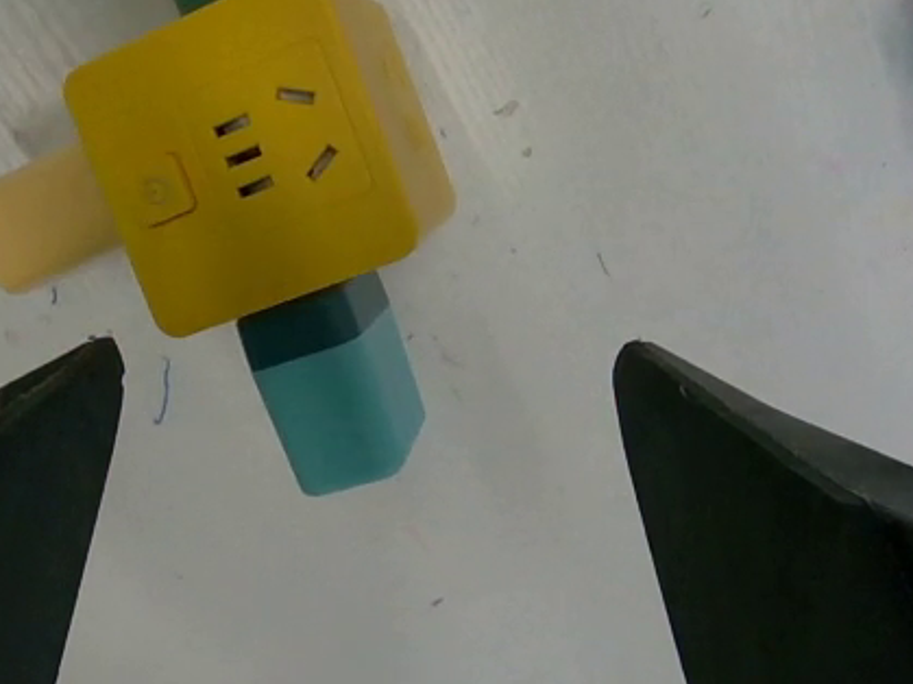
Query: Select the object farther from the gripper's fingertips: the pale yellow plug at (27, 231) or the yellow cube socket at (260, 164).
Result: The pale yellow plug
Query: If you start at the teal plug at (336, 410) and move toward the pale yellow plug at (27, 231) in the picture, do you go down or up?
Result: Up
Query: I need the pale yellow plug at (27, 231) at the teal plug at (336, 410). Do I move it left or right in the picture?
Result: Right
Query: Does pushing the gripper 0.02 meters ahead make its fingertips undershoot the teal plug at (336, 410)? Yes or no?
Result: No
